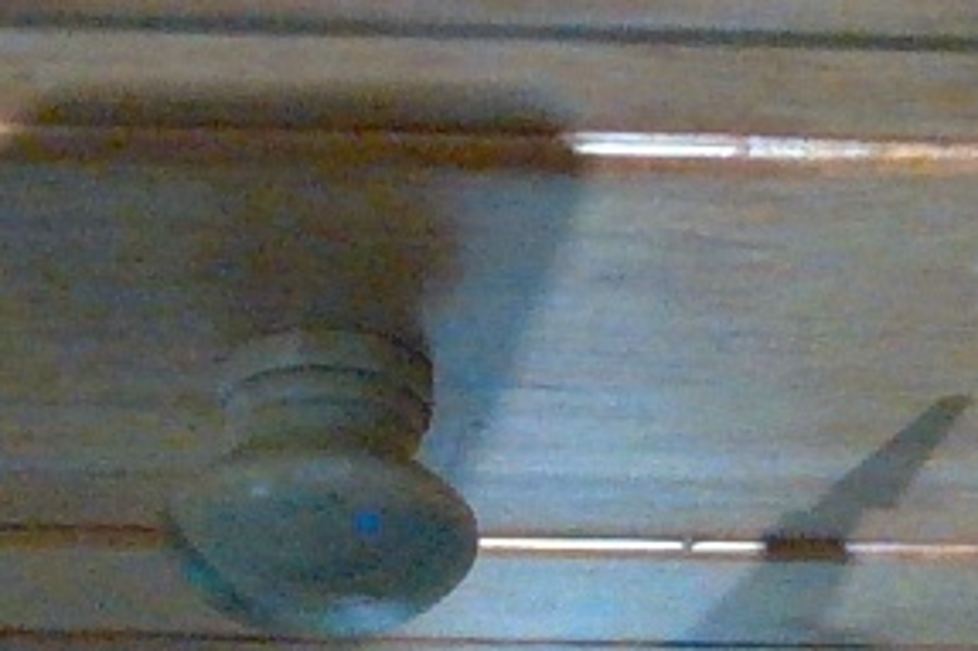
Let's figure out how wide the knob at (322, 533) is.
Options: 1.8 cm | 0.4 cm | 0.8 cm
1.8 cm

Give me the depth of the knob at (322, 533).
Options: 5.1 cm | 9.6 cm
9.6 cm

